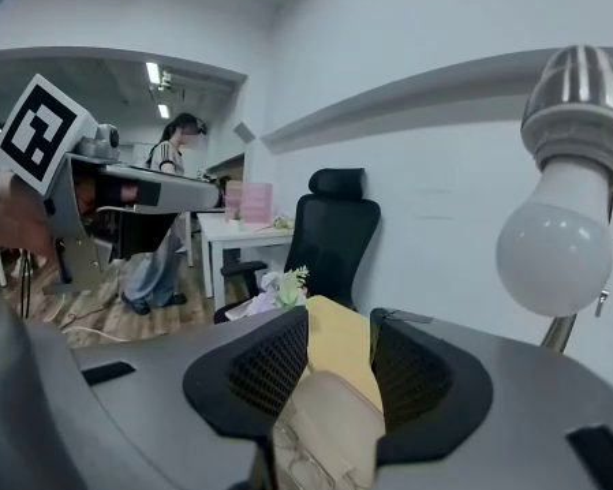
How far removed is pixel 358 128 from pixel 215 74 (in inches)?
66.09

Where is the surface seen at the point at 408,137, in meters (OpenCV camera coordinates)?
(0.416, -0.438, 0.703)

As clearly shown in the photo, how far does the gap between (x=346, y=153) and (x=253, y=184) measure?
65.2 cm

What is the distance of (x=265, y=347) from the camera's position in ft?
0.28

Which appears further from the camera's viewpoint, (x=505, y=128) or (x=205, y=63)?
(x=205, y=63)

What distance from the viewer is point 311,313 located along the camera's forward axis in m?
0.51

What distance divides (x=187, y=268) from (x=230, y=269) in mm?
1761

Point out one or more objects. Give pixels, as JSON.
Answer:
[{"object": "glasses", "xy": [313, 472]}]

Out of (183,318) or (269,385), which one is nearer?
(269,385)

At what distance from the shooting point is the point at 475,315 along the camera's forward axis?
575mm

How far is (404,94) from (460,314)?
2.951 ft

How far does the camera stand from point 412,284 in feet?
2.58

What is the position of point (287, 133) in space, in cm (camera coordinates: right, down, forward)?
(-17.2, -86.3, 146.8)

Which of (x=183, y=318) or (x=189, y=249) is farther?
(x=189, y=249)

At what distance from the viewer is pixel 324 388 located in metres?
0.26

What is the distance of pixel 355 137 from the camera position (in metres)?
0.95

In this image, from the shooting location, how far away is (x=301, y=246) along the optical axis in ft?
3.71

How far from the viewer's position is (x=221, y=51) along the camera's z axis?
1361 mm
